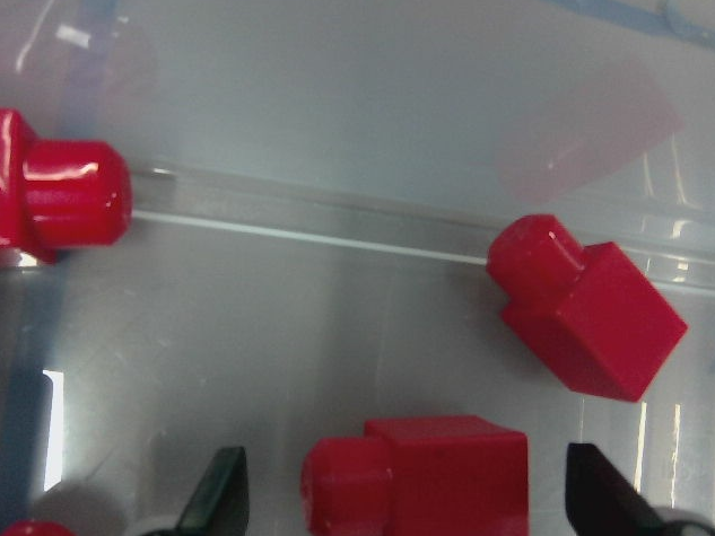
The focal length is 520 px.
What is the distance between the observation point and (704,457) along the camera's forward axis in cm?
19.8

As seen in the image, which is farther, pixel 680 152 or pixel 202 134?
pixel 680 152

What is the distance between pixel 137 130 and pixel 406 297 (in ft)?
0.319

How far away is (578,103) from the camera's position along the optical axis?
7.91 inches

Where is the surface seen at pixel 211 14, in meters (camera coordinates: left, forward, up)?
(0.046, 0.167, 0.081)

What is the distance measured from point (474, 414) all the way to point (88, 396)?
0.387 feet

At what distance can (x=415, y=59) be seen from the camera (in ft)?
0.606

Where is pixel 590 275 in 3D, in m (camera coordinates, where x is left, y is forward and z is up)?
(-0.067, 0.150, -0.002)

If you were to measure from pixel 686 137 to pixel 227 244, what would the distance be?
0.617 ft

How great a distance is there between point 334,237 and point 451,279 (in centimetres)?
4.2

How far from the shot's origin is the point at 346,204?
0.171 metres

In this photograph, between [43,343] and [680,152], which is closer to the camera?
[43,343]

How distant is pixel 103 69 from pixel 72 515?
0.416ft

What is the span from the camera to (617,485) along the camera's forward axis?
0.391 feet

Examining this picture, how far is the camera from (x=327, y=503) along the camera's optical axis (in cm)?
13.0

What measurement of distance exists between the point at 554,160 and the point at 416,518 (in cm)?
13.5

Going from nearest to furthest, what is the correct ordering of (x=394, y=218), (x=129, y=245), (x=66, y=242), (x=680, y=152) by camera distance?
(x=66, y=242) → (x=129, y=245) → (x=394, y=218) → (x=680, y=152)

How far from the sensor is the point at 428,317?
17.3 centimetres

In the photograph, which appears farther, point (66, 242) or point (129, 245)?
point (129, 245)

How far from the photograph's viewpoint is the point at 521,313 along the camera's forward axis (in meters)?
0.164

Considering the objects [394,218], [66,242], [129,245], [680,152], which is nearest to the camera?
[66,242]

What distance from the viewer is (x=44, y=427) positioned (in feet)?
0.463

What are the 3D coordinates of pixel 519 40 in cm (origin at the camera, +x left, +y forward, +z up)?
(-6.1, 19.7, 8.6)
